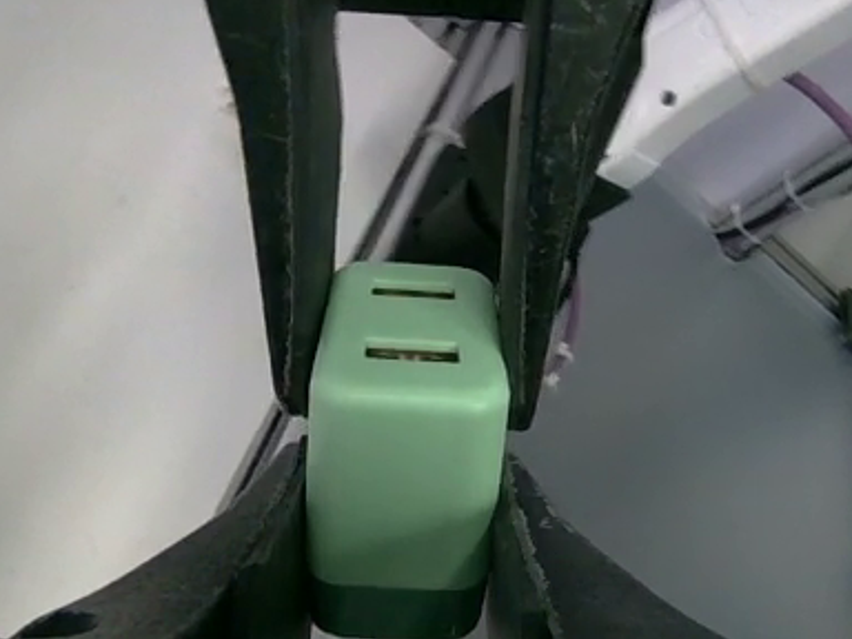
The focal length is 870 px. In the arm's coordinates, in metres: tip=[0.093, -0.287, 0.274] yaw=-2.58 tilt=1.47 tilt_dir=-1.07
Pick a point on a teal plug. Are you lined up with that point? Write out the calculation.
Teal plug: at (407, 449)
Going straight down, the gripper lands at: (410, 468)
Offset right in the picture ~ -0.017 m
Offset up in the picture ~ -0.013 m (as if seen from straight overhead; perspective puts the point's pixel above the landing spot)
Picture right, in the arm's axes = (cos(yaw), sin(yaw)) = (cos(-2.58), sin(-2.58)) = (-0.846, -0.533)
Picture up, in the arm's axes = (-sin(yaw), cos(yaw)) = (0.533, -0.846)
Move = offset right * picture right + offset up * picture up = -0.017 * (-0.846, -0.533) + (-0.013) * (0.533, -0.846) = (0.007, 0.020) m
New position = tip + move = (0.093, -0.287) + (0.007, 0.020) = (0.100, -0.267) m
Length of the move = sqrt(0.007**2 + 0.020**2) = 0.021 m
Lined up (within 0.02 m)? 0.021 >= 0.02, so no
